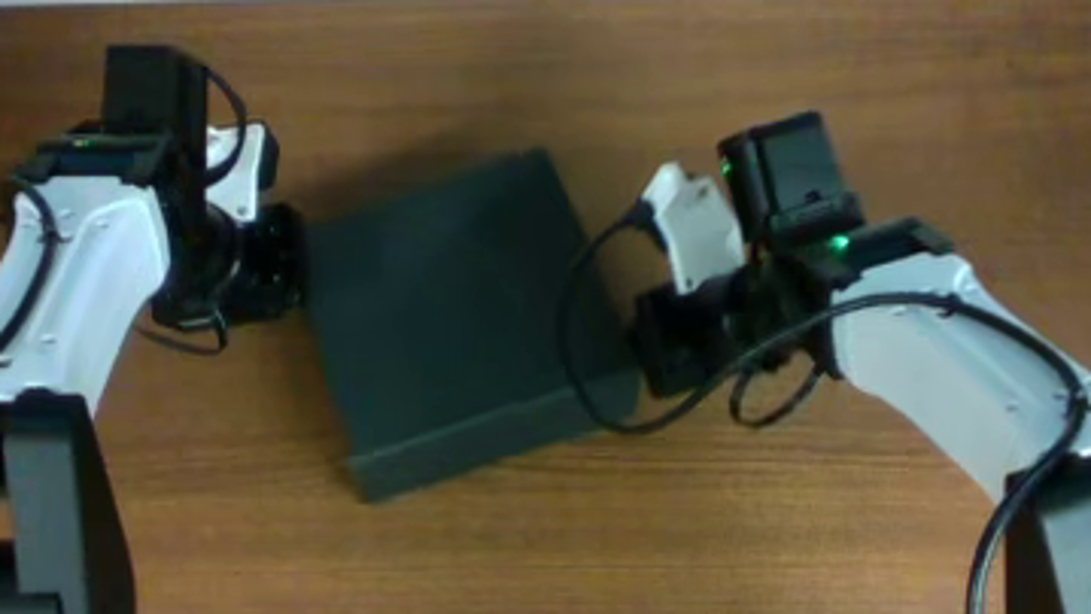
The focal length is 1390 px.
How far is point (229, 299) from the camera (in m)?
0.85
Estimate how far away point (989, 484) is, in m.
0.58
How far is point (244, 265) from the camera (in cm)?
84.0
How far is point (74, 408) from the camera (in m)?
0.53
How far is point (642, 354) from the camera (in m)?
0.92
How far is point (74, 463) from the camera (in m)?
0.52
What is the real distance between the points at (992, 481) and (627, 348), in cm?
38.0
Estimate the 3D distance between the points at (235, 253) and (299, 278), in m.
0.04
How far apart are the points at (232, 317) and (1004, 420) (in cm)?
49.7
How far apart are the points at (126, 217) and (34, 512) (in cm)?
18.2
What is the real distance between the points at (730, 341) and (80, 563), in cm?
41.7
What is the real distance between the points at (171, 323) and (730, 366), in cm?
35.0
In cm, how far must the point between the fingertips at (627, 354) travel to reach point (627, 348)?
1.0
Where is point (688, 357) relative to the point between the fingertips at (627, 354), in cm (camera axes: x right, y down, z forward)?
2.9, 0.7, -10.0
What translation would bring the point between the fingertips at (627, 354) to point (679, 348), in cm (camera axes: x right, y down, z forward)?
2.3, 0.1, -10.3
